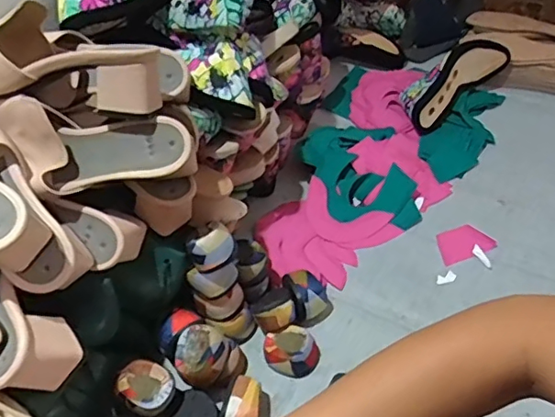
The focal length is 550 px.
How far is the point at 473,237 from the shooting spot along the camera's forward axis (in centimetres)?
74.7

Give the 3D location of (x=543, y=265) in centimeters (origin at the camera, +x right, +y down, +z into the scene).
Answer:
(36.0, 7.9, 70.2)

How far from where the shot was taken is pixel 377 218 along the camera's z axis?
0.783 metres

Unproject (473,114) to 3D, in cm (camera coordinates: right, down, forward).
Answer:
(34.6, -16.6, 92.5)

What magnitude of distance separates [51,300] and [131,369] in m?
0.107

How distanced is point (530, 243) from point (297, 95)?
417 millimetres

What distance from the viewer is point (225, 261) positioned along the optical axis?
61.4 cm

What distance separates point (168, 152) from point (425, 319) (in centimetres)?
36.8

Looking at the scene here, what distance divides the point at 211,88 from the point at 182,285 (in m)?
0.231

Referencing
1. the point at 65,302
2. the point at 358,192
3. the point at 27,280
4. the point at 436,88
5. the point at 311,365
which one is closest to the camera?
the point at 27,280

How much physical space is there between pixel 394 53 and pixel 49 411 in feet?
2.733

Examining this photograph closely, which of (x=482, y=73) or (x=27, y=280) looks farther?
(x=482, y=73)

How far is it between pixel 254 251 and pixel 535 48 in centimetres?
68.4

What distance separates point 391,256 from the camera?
737 mm

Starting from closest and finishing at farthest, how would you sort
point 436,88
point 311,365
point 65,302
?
point 65,302 < point 311,365 < point 436,88

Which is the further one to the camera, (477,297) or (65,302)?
(477,297)

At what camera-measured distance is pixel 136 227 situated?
1.955ft

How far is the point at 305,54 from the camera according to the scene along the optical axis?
0.872 meters

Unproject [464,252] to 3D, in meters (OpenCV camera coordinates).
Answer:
(0.260, 0.061, 0.733)

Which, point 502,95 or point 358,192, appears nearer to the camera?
point 358,192

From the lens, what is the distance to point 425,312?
67.3 cm

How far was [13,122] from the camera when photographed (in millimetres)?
547

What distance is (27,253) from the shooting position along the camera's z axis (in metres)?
0.502
